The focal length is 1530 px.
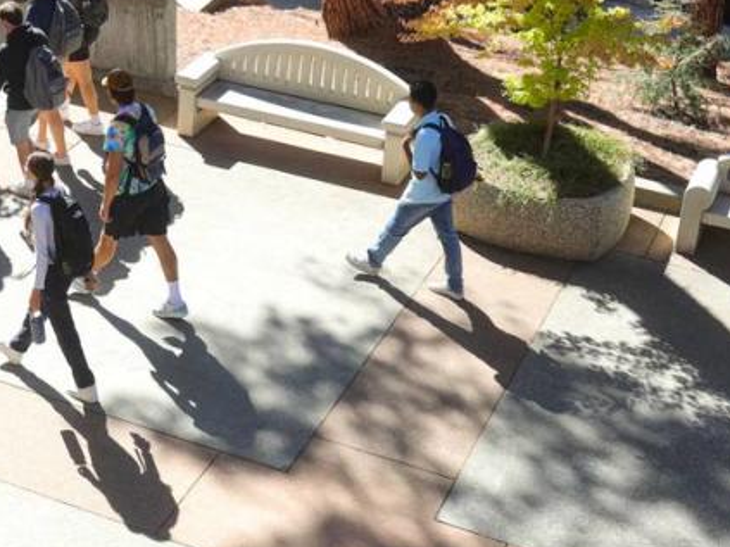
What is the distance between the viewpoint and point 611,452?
9291mm

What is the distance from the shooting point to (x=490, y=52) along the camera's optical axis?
11928mm

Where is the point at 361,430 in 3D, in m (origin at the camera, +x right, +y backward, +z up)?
(-0.02, -9.35, -0.96)

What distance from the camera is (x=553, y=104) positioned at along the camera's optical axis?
11658mm

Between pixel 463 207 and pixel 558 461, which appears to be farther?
pixel 463 207

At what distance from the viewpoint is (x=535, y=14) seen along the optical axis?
37.1 feet

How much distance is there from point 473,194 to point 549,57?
115cm

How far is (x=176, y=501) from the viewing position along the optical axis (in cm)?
853

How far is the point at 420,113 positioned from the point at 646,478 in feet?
9.74

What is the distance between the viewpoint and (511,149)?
12.0 metres

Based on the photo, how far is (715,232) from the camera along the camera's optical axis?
39.8 feet

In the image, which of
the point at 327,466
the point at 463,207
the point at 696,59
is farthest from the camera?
the point at 696,59

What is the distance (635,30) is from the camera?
11.6 m

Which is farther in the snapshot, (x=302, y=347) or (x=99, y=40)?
(x=99, y=40)

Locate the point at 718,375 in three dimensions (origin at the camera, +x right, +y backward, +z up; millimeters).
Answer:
(2295, -10199, -665)

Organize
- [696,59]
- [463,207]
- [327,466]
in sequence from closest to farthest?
1. [327,466]
2. [463,207]
3. [696,59]

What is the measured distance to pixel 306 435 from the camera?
364 inches

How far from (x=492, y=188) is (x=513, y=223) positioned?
0.30m

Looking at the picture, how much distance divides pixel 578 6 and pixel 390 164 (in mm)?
2074

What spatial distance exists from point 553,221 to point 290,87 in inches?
121

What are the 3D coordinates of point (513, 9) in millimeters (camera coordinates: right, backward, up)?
(1085, -11408, 1944)

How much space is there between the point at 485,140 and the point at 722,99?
4918 millimetres

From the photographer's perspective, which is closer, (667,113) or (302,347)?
(302,347)
